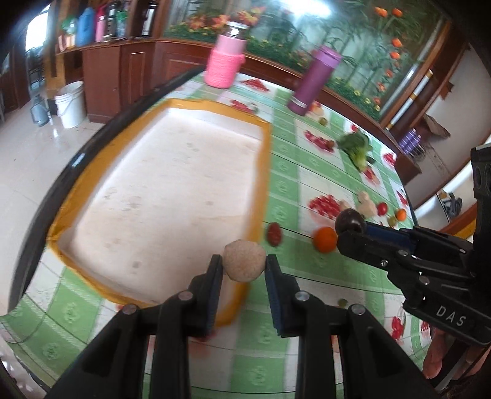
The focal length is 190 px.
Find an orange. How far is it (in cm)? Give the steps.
Pixel: (324, 238)
Opposite edges: (324, 226), (324, 253)
Apparent span = 253 - 226 = 27 px
Actual span ≈ 3.4 cm
Distance from the camera = focal length · actual span / apparent span = 190 · 3.4 / 27 = 23.9 cm
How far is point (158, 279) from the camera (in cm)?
15.7
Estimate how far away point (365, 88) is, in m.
0.95
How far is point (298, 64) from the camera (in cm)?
91.9
